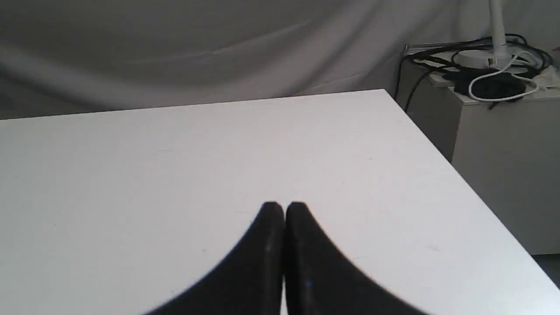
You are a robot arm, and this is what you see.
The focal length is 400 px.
(1) Is the separation between the point at column 81, row 203 and the camera under 70cm?
Solution: yes
(2) What depth does the camera see the point at column 155, row 301 at?
Solution: 33.7cm
(3) Is the point at column 213, row 15 more than 40cm from where the picture was taken?
Solution: yes
